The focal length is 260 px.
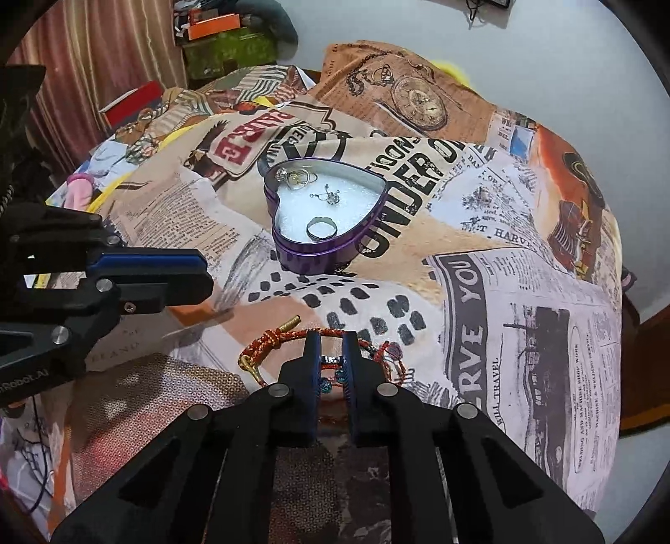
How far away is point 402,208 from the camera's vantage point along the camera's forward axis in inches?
8.77

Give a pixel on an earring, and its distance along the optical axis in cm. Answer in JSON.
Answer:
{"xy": [328, 196], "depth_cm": 20.1}

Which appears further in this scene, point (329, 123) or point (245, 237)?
point (329, 123)

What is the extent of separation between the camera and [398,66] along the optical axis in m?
0.377

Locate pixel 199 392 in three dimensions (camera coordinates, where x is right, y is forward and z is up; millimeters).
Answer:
(-58, 99, -53)

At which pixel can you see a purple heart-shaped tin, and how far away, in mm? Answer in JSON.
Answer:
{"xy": [331, 255], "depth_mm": 178}

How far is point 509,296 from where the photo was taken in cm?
14.3

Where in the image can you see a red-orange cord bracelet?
(276,340)

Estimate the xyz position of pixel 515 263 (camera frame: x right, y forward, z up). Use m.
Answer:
(0.143, 0.158, 0.010)

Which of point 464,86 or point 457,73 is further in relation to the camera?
point 457,73

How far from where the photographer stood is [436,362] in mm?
121

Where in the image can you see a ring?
[321, 229]

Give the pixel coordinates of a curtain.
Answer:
(84, 54)

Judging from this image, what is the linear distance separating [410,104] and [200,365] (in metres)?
0.516

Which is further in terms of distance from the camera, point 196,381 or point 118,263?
point 196,381

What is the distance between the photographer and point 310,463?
0.287 ft

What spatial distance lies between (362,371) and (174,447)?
68 millimetres

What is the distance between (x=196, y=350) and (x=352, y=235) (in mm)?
120

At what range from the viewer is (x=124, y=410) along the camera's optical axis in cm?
8.4

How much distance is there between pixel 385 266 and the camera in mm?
183

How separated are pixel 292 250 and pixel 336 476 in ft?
0.441

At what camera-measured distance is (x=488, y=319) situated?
133mm
